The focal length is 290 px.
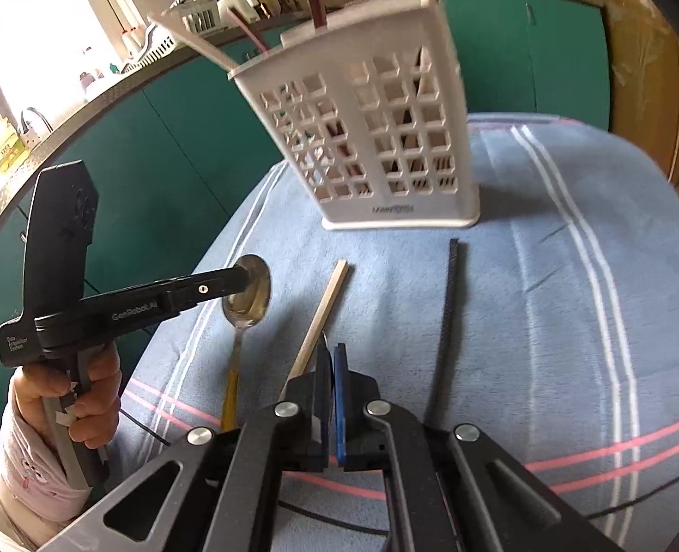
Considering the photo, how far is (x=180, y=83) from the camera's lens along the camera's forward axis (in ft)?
1.626

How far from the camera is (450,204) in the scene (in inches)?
7.45

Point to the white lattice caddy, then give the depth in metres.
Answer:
(383,134), 0.160 metres

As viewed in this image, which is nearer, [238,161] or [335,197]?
[335,197]

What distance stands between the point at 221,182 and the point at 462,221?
0.657 meters

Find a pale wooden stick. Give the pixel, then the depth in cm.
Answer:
(320,318), 18.9 cm

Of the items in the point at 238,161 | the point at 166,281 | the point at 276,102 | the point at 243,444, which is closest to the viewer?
the point at 243,444

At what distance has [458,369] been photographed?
0.139 m

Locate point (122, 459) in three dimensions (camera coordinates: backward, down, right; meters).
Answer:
(-0.157, 0.165, -0.195)

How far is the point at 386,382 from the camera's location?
0.490 feet

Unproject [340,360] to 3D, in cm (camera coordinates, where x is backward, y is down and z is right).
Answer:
(-10.6, 3.3, 0.1)

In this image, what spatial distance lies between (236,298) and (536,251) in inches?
8.28

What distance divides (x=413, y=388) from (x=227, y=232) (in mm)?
271

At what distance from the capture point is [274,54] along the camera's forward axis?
4.98 inches

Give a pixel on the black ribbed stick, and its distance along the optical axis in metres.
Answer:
(447, 323), 0.158 metres

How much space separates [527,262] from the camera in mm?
160

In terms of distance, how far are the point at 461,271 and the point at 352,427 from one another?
0.136 meters

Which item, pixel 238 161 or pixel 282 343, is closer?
pixel 282 343

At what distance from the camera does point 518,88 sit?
2.994 feet

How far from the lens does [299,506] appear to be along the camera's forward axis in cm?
11.5
